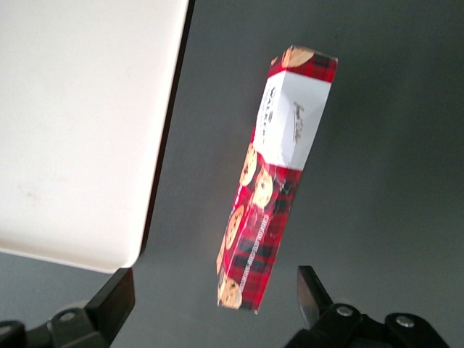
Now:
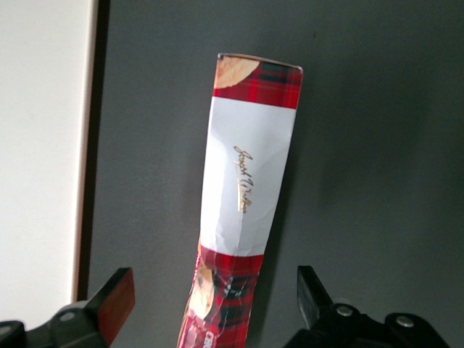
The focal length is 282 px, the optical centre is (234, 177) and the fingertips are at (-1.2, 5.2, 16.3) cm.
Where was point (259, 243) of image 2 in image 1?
[301, 162]
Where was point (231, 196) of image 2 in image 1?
[289, 131]
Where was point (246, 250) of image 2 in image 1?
[294, 165]
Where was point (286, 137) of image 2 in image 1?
[324, 99]
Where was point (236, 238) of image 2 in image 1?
[290, 157]
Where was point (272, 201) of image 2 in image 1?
[312, 137]
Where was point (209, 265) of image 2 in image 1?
[270, 173]
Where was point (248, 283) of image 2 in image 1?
[292, 186]
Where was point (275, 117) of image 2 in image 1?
[319, 86]
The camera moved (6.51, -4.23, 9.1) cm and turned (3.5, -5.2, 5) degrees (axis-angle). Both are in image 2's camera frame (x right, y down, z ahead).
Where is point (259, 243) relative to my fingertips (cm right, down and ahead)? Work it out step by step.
In image 1: (301, 162)
Lens distortion: small
Corrected for the turn = (301, 162) rotated by (-3.5, 5.2, -5) degrees = (328, 172)
Shift in y = 172 − 243 = -71 px
Pixels from centre = 172 − 177 = -5 px
Depth = (focal length × move down − pixels from centre × move ahead) / shift = (282 × (-4.23) − (-5) × 9.1) / (-71) = (-1192.86 − (-45.5)) / (-71) = -1147.36 / (-71) = 16.2 cm
Right of the camera = (x − centre x) × depth / focal length = (259 − 234) × 16.2 / 282 = 1.4 cm
Down from the camera = (y − centre y) × depth / focal length = (243 − 177) × 16.2 / 282 = 3.8 cm
From the fingertips = (right, down, depth) − fingertips = (1.4, 3.8, 16.2) − (-1.2, 5.2, 16.3) = (2.6, -1.4, -0.1) cm
Is that point where the fingertips would close? maybe
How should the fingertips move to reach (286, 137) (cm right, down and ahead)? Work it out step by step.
In image 1: (324, 99)
Lens distortion: small
Corrected for the turn = (324, 99) rotated by (-3.5, 5.2, -5) degrees = (345, 106)
Shift in x = 345 − 286 = 59 px
Pixels from centre = 345 − 234 = 111 px
Depth = (focal length × move right − pixels from centre × move ahead) / shift = (282 × 6.51 − 111 × 9.1) / 59 = (1835.82 − 1010.1) / 59 = 825.72 / 59 = 14.0 cm
Right of the camera = (x − centre x) × depth / focal length = (286 − 234) × 14.0 / 282 = 2.6 cm
Down from the camera = (y − centre y) × depth / focal length = (137 − 177) × 14.0 / 282 = -2.0 cm
From the fingertips = (right, down, depth) − fingertips = (2.6, -2.0, 14.0) − (-1.2, 5.2, 16.3) = (3.8, -7.2, -2.3) cm
Is that point where the fingertips would close? no
